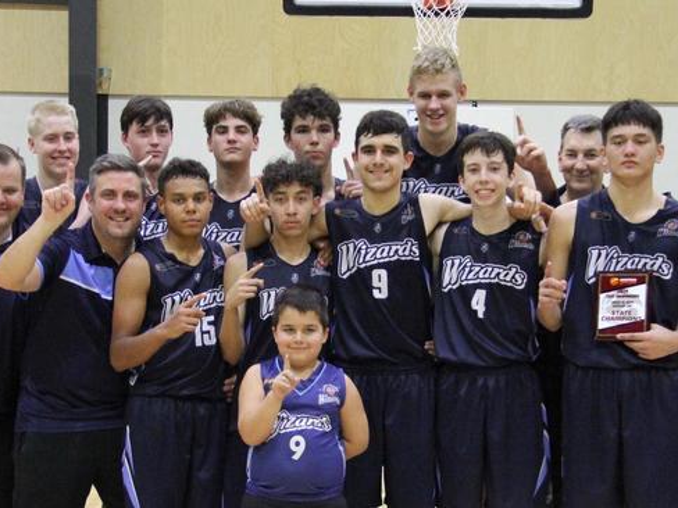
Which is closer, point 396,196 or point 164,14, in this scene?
point 396,196

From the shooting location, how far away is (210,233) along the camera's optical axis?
4384 mm

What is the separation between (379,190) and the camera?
3941 mm

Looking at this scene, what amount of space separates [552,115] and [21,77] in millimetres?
4700

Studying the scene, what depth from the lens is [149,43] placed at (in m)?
8.53

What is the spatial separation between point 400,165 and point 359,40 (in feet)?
15.4

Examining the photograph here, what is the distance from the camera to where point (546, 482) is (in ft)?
12.7

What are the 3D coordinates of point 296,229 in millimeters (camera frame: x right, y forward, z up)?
(-168, 3862, 97)

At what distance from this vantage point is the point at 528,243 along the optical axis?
12.8 ft

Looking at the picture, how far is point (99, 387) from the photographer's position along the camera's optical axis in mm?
3781

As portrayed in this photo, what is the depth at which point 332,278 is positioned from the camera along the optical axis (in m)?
3.94

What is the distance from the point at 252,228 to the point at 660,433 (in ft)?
5.80

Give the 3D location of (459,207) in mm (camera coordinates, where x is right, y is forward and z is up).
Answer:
(494, 3984, 191)

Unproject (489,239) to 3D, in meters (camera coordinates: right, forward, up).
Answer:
(0.60, 3.88, 0.06)

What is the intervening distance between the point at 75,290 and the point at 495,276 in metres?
1.64

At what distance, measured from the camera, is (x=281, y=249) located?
3.93 m

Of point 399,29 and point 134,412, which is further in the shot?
point 399,29

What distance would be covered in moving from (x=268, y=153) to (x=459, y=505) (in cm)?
514

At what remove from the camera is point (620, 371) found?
12.2 feet

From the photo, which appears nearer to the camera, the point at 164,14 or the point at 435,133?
the point at 435,133

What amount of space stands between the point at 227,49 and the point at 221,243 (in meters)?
4.66
